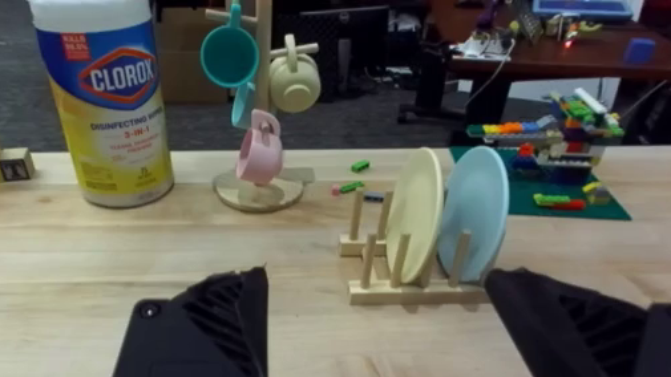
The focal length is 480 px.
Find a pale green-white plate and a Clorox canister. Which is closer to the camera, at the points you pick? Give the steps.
Pale green-white plate: pixel (416, 217), depth ≈ 39.8 cm
Clorox canister: pixel (106, 98), depth ≈ 46.8 cm
Depths: 39.8 < 46.8
Closer to the camera: pale green-white plate
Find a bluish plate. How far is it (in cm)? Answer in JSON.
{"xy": [472, 211], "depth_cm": 40.2}
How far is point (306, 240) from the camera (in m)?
0.492
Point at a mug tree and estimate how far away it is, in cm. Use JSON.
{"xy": [265, 69], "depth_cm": 48.8}
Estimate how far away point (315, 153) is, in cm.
65.7
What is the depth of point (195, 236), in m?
0.501
